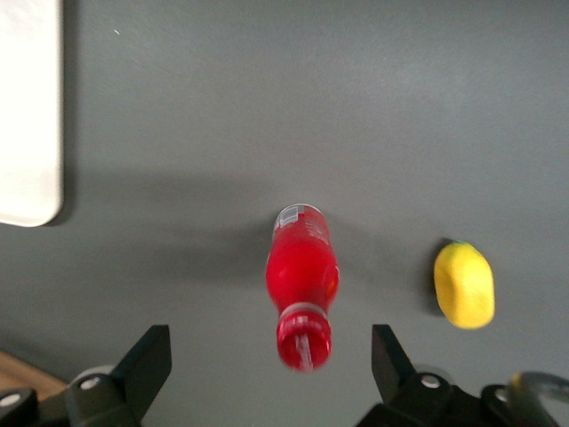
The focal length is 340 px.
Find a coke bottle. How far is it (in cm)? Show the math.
Position in the image: (303, 273)
Edge pixels: (267, 287), (337, 287)
Size in the image = 337 - 267 = 70 px
True size ≈ 4.4 cm
Depth = focal length × true size / size in the image = 340 × 4.4 / 70 = 21.4 cm
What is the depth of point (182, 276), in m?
0.35
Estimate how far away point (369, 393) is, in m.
0.39
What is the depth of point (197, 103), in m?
0.31
